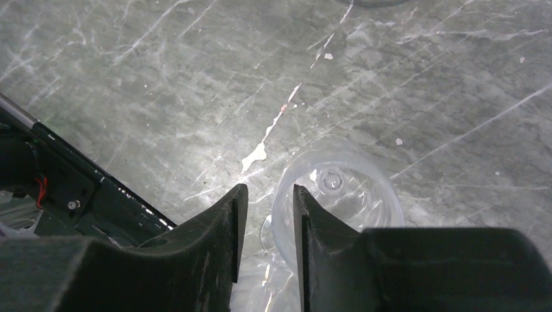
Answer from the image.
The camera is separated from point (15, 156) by 31.2 cm.
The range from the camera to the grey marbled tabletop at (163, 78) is 31.9 cm.
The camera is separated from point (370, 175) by 29.1 cm.
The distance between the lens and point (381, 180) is 29.0 cm.
